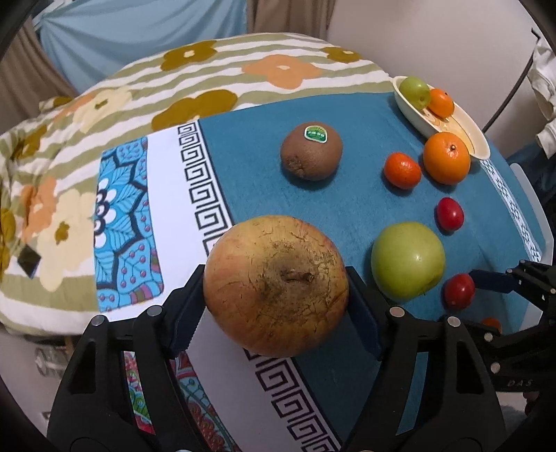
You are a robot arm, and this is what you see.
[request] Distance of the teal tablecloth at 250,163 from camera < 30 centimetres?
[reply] Yes
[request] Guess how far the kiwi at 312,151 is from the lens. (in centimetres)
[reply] The camera is 15.4 centimetres from the kiwi at 312,151.
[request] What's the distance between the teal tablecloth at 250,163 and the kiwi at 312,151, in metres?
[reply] The distance is about 0.061 metres.
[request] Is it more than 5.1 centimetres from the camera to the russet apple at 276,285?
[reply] Yes
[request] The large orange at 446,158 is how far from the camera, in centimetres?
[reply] It's about 16.3 centimetres away.
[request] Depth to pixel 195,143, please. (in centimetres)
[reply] Roughly 19.9 centimetres.
